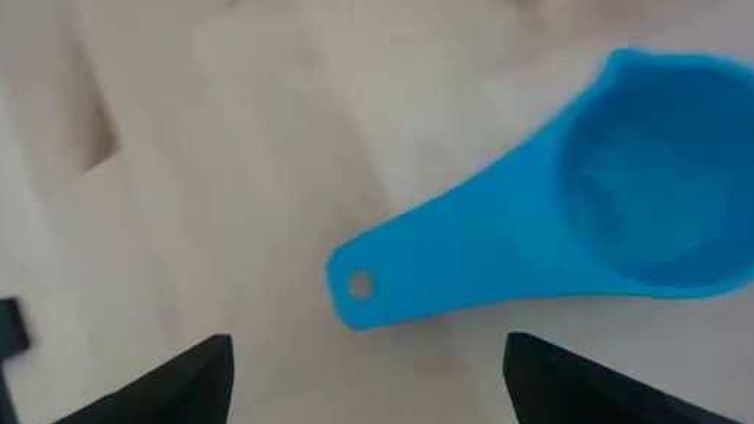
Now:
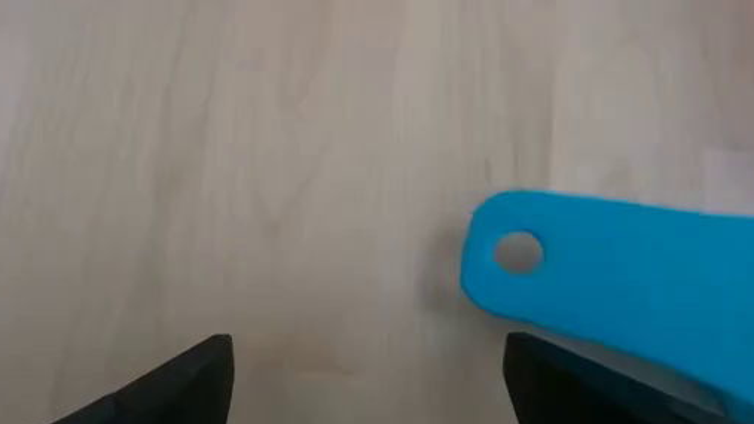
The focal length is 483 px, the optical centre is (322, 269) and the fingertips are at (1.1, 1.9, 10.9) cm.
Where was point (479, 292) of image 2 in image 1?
[352, 320]
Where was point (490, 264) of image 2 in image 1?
[350, 300]
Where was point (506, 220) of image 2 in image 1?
[346, 269]
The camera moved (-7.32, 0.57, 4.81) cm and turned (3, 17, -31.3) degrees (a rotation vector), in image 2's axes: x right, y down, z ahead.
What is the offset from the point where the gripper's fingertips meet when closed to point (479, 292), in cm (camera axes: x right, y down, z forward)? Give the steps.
In image 1: (352, 320)
Lens distortion: small
Without the rotation = (352, 320) rotated by (-3, -17, 31.3) degrees = (174, 316)
Disparity in x = 174 - 479 = -305 px
Pixels from centre = 174 - 322 = -148 px
Depth = (focal length * move right - pixels from centre * move ahead) / disparity = (483 * (-7.32) - (-148) * 4.81) / (-305) = (-3535.56 - (-711.88)) / (-305) = -2823.68 / (-305) = 9.3 cm
Right of the camera = (x - centre x) * depth / focal length = (479 - 322) * 9.3 / 483 = 3.0 cm
Down from the camera = (y - centre y) * depth / focal length = (292 - 269) * 9.3 / 483 = 0.4 cm
From the fingertips = (right, down, depth) - fingertips = (3.0, 0.4, 9.3) - (1.1, 1.9, 10.9) = (1.9, -1.5, -1.6) cm
Between the fingers? no
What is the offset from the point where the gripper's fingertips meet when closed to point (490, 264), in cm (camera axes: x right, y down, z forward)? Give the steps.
In image 1: (350, 300)
Lens distortion: small
Without the rotation = (350, 300) rotated by (-3, -17, 31.3) degrees = (183, 297)
Disparity in x = 183 - 490 = -307 px
Pixels from centre = 183 - 322 = -139 px
Depth = (focal length * move right - pixels from centre * move ahead) / disparity = (483 * (-7.32) - (-139) * 4.81) / (-307) = (-3535.56 - (-668.59)) / (-307) = -2866.97 / (-307) = 9.3 cm
Right of the camera = (x - centre x) * depth / focal length = (490 - 322) * 9.3 / 483 = 3.2 cm
Down from the camera = (y - centre y) * depth / focal length = (264 - 269) * 9.3 / 483 = -0.1 cm
From the fingertips = (right, down, depth) - fingertips = (3.2, -0.1, 9.3) - (1.1, 1.9, 10.9) = (2.1, -2.0, -1.6) cm
Between the fingers? no
